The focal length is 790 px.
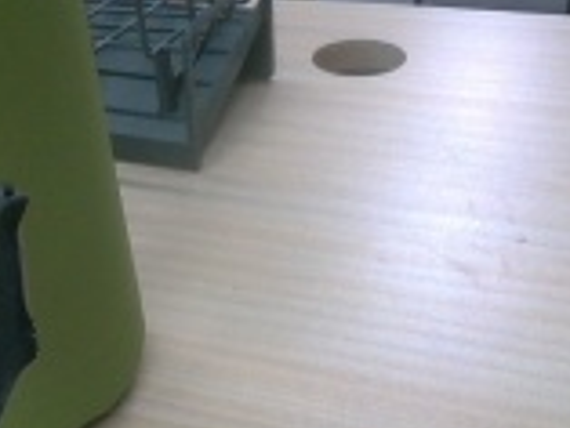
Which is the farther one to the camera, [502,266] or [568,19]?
[568,19]

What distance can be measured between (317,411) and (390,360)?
0.095ft

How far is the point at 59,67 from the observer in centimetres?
17.0

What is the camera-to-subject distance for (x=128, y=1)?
1.271 ft

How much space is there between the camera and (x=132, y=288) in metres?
0.222

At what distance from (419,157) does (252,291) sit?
0.109 metres

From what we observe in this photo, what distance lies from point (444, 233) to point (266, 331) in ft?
0.263

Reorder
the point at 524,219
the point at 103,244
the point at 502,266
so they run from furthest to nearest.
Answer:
the point at 524,219, the point at 502,266, the point at 103,244

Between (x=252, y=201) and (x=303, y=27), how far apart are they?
19.0 centimetres

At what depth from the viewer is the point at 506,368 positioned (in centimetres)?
23.4

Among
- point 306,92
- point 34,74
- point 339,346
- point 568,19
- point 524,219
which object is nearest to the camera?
point 34,74

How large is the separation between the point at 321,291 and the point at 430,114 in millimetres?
136

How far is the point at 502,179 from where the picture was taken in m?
0.318

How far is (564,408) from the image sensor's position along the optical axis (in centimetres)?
22.1

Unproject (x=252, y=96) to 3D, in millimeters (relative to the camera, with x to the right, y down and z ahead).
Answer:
(-16, -59, 390)

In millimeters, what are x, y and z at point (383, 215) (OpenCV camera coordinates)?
(37, 0, 301)

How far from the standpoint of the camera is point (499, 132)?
351 millimetres

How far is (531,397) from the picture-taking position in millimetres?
225

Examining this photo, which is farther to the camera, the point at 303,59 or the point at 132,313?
the point at 303,59

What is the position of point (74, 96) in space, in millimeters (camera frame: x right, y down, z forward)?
(-48, -27, 177)

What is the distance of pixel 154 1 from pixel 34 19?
0.786 feet

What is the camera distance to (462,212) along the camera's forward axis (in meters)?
0.300

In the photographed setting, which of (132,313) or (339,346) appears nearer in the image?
(132,313)
